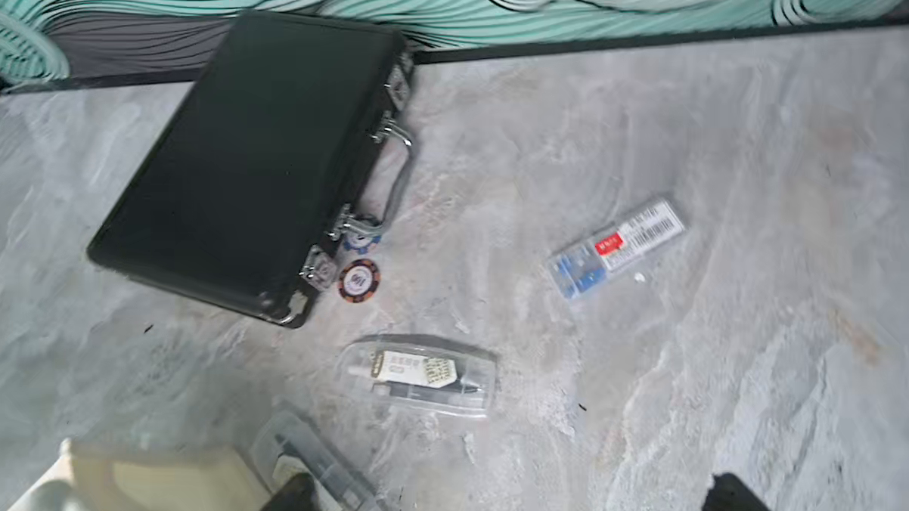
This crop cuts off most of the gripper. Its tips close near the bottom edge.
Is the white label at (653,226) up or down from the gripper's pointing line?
For pointing at the white label at (653,226), the required vertical shift in the gripper's own frame is down.
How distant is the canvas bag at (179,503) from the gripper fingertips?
The canvas bag at (179,503) is 32.5 cm away.
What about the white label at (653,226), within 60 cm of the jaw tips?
Yes
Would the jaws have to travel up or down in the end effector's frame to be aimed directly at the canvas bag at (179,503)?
In the gripper's own frame, the vertical direction toward the canvas bag at (179,503) is down.
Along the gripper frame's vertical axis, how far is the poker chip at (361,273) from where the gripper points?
For the arm to point straight at the poker chip at (361,273), its up/down shift in the gripper's frame is 17.7 cm down.
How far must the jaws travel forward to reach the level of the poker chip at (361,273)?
34.9 cm forward.
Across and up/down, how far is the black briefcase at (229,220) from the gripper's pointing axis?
Move the gripper 24.4 cm to the left and 12.0 cm down.
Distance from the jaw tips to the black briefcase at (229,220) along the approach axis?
Approximately 34.1 cm.
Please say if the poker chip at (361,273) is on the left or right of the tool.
Left, judging by the image.
